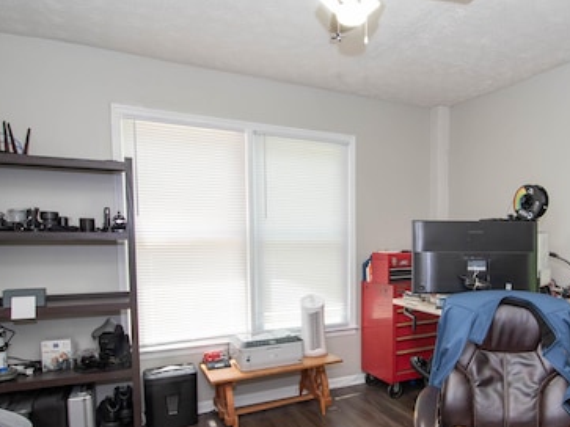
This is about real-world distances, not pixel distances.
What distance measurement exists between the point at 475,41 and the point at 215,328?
2.77 metres

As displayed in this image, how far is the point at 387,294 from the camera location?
331 centimetres

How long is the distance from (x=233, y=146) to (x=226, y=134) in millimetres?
103

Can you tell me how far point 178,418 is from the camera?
294 cm

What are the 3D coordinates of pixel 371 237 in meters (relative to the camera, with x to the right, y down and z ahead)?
(0.82, 0.23, 3.77)

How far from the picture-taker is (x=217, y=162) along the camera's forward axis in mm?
3387

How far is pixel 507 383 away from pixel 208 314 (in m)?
2.32

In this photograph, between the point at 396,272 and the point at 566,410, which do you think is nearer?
the point at 566,410

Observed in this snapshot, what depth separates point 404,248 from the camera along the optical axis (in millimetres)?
3867

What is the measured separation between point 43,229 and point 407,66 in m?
2.60

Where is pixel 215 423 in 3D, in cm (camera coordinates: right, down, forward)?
(-48, 154, 301)

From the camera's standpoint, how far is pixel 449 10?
2.25 meters

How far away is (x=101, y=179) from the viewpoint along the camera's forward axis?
123 inches

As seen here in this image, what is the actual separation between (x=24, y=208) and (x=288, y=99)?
197cm

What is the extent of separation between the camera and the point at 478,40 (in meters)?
2.55

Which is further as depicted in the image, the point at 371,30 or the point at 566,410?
the point at 371,30

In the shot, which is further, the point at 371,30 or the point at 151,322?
the point at 151,322

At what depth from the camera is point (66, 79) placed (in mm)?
3109

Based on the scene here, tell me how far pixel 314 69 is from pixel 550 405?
8.83 ft

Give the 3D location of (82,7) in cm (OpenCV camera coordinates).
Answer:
(-104, -108, 262)

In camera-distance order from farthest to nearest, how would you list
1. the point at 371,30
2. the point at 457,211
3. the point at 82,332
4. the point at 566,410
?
the point at 457,211
the point at 82,332
the point at 371,30
the point at 566,410

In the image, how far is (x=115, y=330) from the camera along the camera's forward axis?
9.71ft

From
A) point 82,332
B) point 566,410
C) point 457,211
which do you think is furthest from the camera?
point 457,211
